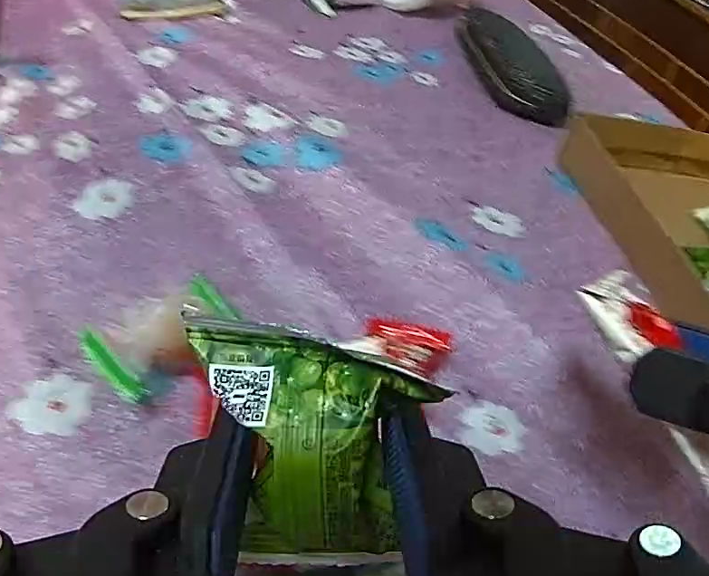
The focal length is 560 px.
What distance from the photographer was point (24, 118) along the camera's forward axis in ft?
0.783

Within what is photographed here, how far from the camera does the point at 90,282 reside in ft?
0.624

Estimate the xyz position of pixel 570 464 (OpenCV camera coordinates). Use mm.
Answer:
(82, 67, 192)

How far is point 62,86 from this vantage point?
265 mm

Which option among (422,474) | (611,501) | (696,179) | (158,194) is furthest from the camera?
(696,179)

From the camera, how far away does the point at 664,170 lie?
0.386m

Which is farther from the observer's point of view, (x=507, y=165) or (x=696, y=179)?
(x=696, y=179)

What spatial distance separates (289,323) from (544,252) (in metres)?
0.144

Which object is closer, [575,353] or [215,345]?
[215,345]

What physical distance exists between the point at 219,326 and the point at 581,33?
4.041 feet

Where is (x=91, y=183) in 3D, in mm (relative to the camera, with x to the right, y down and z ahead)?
(-115, -45, 220)

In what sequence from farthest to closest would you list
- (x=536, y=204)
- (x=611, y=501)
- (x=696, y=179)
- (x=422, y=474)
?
(x=696, y=179) > (x=536, y=204) > (x=611, y=501) > (x=422, y=474)

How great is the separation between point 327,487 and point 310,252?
13.9 centimetres

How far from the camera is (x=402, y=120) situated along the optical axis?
32.2 centimetres

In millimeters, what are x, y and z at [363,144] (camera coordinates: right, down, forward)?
(5, -76, 290)

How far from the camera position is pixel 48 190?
212 mm

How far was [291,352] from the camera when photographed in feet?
0.344

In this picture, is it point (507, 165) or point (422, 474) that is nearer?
point (422, 474)

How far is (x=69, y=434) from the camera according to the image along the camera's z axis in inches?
5.97

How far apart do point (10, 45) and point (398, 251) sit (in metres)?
0.283

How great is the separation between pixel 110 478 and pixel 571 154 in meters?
0.315

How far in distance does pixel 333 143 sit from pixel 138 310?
0.142 metres

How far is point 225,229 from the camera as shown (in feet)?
0.731
